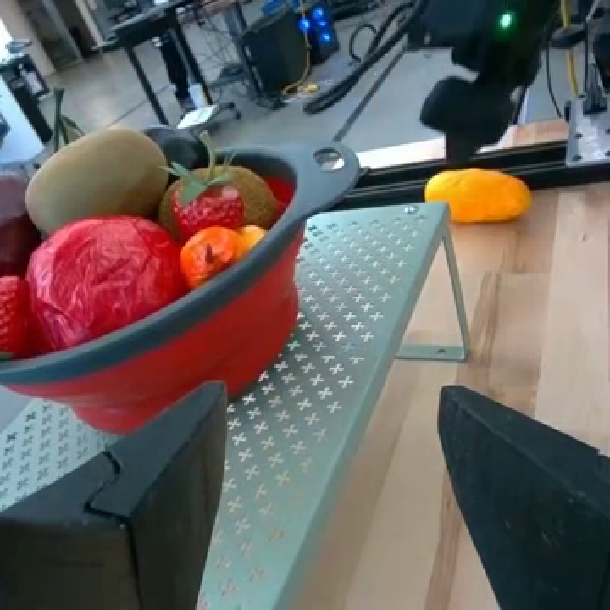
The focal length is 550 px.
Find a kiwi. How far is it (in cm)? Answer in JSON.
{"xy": [99, 178], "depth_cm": 25.0}
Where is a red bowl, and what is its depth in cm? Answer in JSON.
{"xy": [244, 322], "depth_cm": 24.1}
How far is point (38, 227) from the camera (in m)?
0.257
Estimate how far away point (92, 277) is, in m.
0.215
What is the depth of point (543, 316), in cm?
43.4
